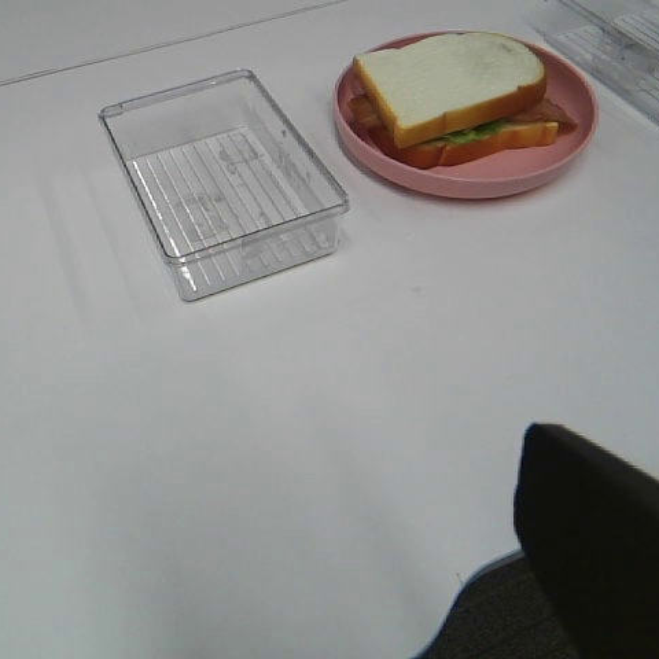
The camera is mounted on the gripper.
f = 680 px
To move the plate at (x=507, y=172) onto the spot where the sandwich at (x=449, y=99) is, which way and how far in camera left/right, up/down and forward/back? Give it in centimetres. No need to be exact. left by 5 cm, up by 5 cm, back by 1 cm
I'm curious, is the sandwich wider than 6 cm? yes
